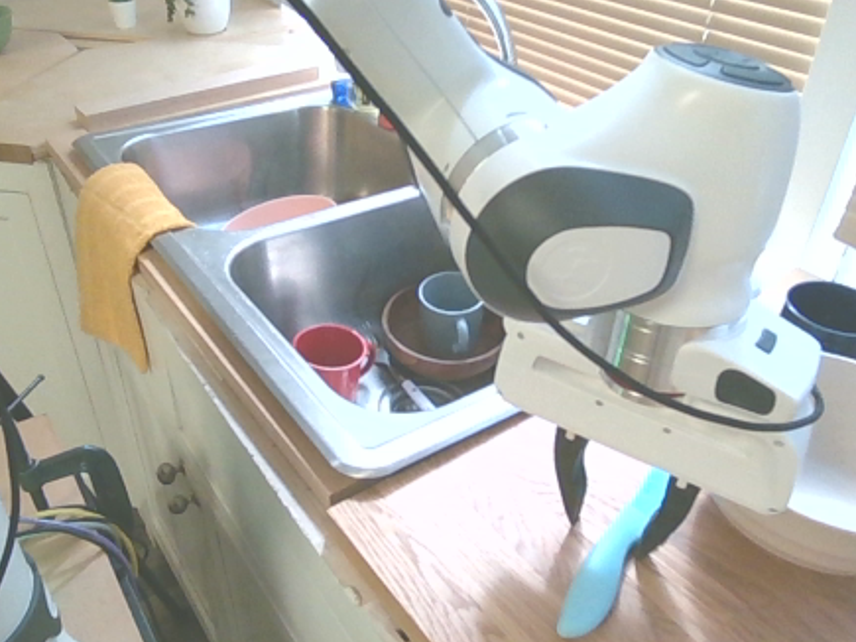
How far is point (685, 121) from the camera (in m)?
0.351
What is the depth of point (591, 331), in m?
0.459
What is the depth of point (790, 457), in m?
0.427
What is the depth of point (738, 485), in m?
0.462
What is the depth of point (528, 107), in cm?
40.0
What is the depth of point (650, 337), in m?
0.421
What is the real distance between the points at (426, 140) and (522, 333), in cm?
14.6
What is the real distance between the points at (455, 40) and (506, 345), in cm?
20.1
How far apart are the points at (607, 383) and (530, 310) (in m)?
0.141
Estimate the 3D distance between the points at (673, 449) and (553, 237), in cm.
20.1
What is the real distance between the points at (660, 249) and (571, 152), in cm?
6.2
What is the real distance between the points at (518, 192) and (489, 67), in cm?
12.0
